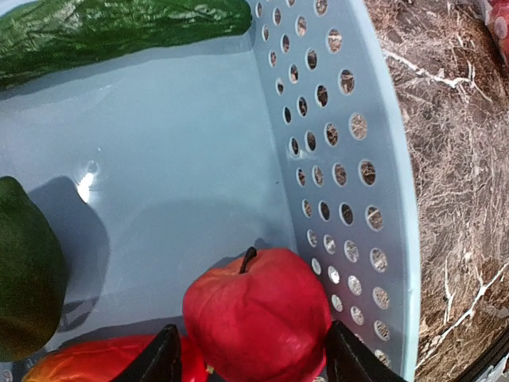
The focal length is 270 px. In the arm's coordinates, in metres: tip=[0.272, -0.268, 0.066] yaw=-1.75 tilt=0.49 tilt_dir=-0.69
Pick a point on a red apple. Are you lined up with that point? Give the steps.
Red apple: at (257, 313)
Going straight down, the gripper lands at: (254, 336)
Offset right in the image ≈ -0.001 m
Offset up in the image ≈ 0.014 m
Image right, in the arm's axes = (cos(yaw), sin(yaw)) = (cos(-1.75), sin(-1.75)) = (-0.178, -0.984)
Image up, in the arm's axes = (-sin(yaw), cos(yaw)) = (0.984, -0.178)
Move = offset right * image right + offset up * image up = -0.001 * (-0.178, -0.984) + 0.014 * (0.984, -0.178) = (0.014, -0.002) m
New position = tip + move = (0.272, -0.268) + (0.014, -0.002) = (0.286, -0.270) m
Length of the move = sqrt(0.014^2 + (-0.002)^2) = 0.014 m
Lined up (within 0.02 m)? 0.014 < 0.02, so yes
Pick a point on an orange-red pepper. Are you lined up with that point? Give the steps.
Orange-red pepper: at (94, 361)
Going straight down, the gripper lands at: (254, 336)
Offset right in the image ≈ -0.069 m
Offset up in the image ≈ -0.020 m
Image right, in the arm's axes = (cos(yaw), sin(yaw)) = (cos(-1.75), sin(-1.75)) = (-0.178, -0.984)
Image up, in the arm's axes = (-sin(yaw), cos(yaw)) = (0.984, -0.178)
Move = offset right * image right + offset up * image up = -0.069 * (-0.178, -0.984) + (-0.020) * (0.984, -0.178) = (-0.007, 0.071) m
New position = tip + move = (0.272, -0.268) + (-0.007, 0.071) = (0.265, -0.197) m
Length of the move = sqrt((-0.007)^2 + 0.071^2) = 0.071 m
Lined up (within 0.02 m)? 0.071 >= 0.02, so no
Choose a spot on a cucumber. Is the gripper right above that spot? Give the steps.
Cucumber: at (48, 36)
Going straight down, the gripper lands at: (254, 336)
Offset right in the image ≈ -0.090 m
Offset up in the image ≈ 0.127 m
Image right, in the arm's axes = (cos(yaw), sin(yaw)) = (cos(-1.75), sin(-1.75)) = (-0.178, -0.984)
Image up, in the arm's axes = (-sin(yaw), cos(yaw)) = (0.984, -0.178)
Move = offset right * image right + offset up * image up = -0.090 * (-0.178, -0.984) + 0.127 * (0.984, -0.178) = (0.141, 0.066) m
New position = tip + move = (0.272, -0.268) + (0.141, 0.066) = (0.413, -0.202) m
Length of the move = sqrt(0.141^2 + 0.066^2) = 0.156 m
Lined up (within 0.02 m)? 0.156 >= 0.02, so no
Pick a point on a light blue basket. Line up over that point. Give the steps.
Light blue basket: at (195, 165)
Going straight down, the gripper lands at: (254, 336)
Offset right in the image ≈ -0.016 m
Offset up in the image ≈ 0.068 m
Image right, in the arm's axes = (cos(yaw), sin(yaw)) = (cos(-1.75), sin(-1.75)) = (-0.178, -0.984)
Image up, in the arm's axes = (-sin(yaw), cos(yaw)) = (0.984, -0.178)
Move = offset right * image right + offset up * image up = -0.016 * (-0.178, -0.984) + 0.068 * (0.984, -0.178) = (0.070, 0.004) m
New position = tip + move = (0.272, -0.268) + (0.070, 0.004) = (0.342, -0.264) m
Length of the move = sqrt(0.070^2 + 0.004^2) = 0.070 m
Lined up before the move (within 0.02 m)? 0.070 >= 0.02, so no
